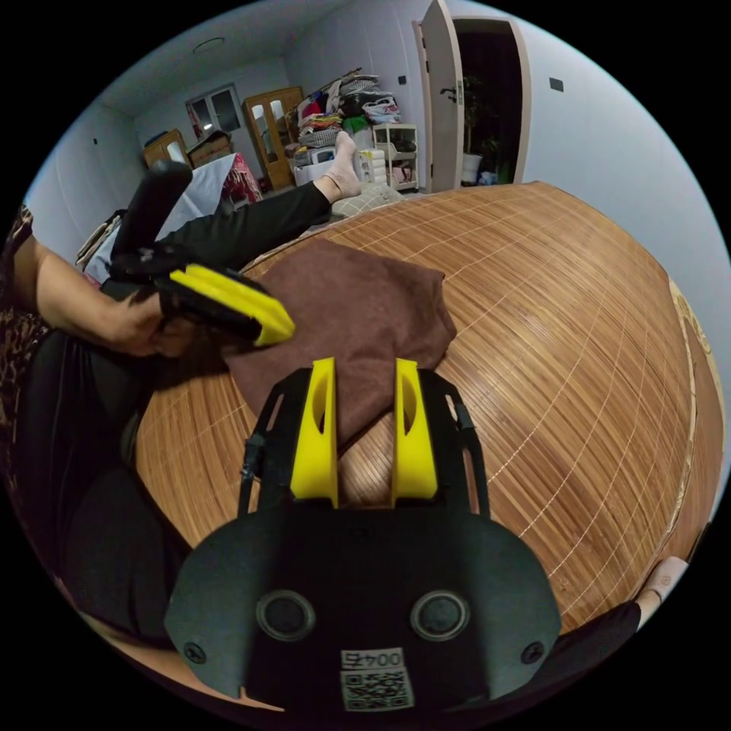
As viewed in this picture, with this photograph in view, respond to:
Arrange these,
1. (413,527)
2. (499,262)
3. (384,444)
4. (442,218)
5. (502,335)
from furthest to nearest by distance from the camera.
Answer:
(442,218) → (499,262) → (502,335) → (384,444) → (413,527)

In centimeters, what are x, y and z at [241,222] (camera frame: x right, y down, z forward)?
(-26.9, -31.5, 34.6)

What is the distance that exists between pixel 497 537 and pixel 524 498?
147 mm

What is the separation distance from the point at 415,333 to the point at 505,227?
38.6 centimetres

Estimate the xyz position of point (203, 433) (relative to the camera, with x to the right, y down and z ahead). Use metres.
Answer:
(-0.187, 0.073, 0.195)

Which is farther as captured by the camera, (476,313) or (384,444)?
(476,313)

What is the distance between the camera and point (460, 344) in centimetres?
21.1

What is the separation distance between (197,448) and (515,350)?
37.2cm

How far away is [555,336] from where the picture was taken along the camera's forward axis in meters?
0.199

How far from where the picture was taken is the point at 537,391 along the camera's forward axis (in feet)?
0.569

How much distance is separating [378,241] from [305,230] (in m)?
0.283

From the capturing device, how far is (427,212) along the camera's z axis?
369 mm

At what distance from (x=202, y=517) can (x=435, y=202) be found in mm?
687

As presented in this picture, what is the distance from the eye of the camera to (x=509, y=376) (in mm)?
186

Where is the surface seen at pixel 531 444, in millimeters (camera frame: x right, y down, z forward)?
(150, 68, 151)

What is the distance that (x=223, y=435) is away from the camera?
191 millimetres

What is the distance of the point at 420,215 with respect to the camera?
36.3 centimetres

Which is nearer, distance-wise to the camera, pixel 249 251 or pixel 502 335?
pixel 502 335

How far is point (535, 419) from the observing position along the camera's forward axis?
161mm

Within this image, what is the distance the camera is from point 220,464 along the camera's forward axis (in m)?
0.177

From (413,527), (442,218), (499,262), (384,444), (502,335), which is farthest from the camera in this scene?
(442,218)

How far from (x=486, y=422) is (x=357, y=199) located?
70.6 cm
